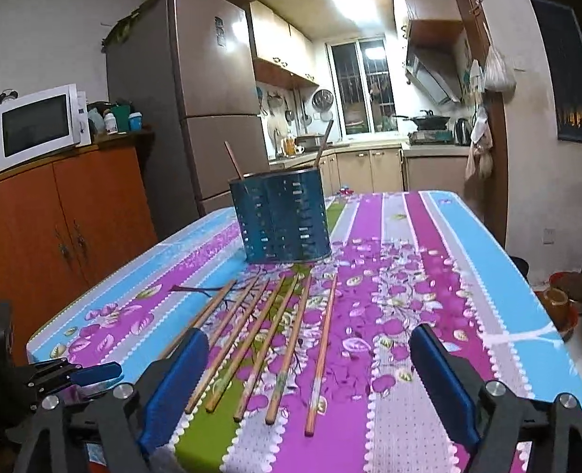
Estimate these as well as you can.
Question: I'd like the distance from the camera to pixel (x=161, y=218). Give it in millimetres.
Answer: 1255 millimetres

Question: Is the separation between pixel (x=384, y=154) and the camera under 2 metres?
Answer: no

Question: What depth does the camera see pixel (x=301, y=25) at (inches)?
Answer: 103.1 inches

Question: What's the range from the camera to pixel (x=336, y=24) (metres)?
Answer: 2.651 metres

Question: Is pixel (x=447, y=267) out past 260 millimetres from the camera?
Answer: yes

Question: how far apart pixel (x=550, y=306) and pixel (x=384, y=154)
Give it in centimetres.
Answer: 245.3 centimetres

